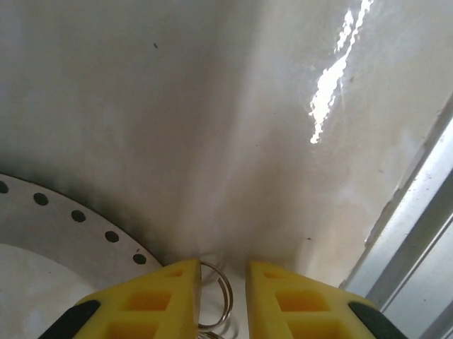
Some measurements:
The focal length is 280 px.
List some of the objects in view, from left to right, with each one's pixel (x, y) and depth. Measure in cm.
gray ring with holes: [40, 220], 9.0 cm
metal key ring: [211, 327], 10.6 cm

